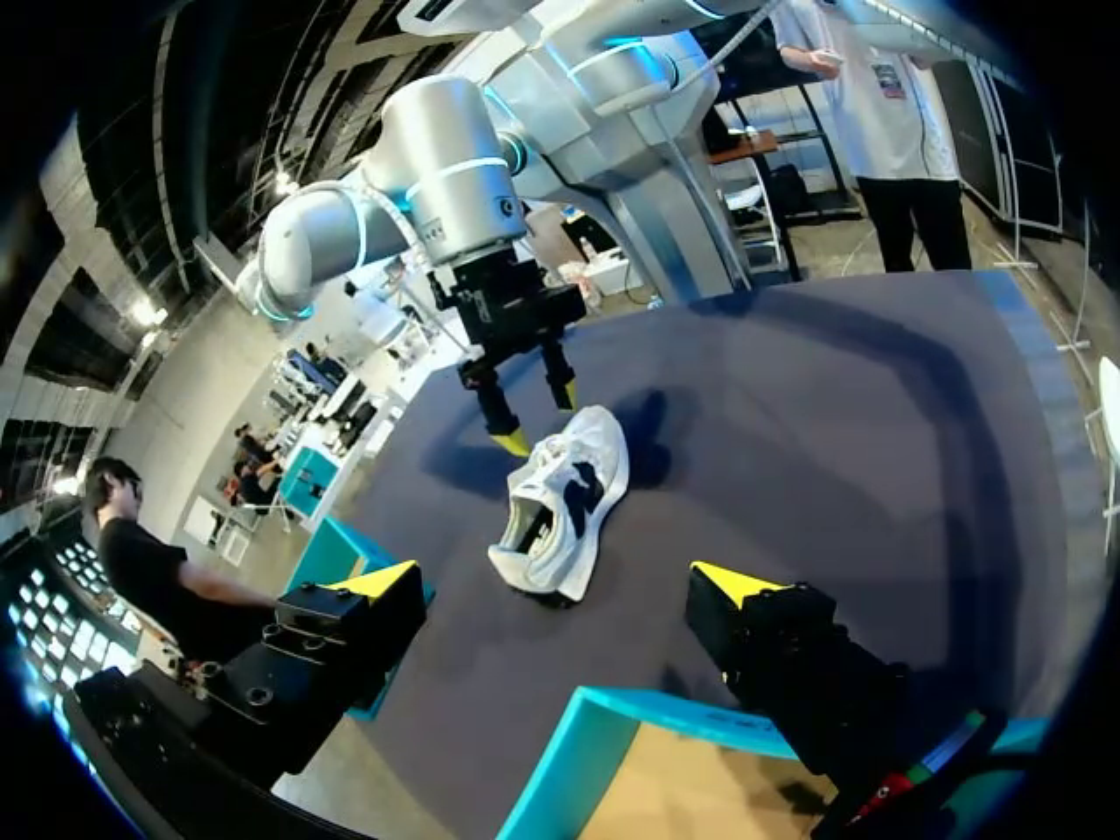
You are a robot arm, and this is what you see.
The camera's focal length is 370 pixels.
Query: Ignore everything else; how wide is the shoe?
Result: 13.2 cm.
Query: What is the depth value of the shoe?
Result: 45.3 cm.
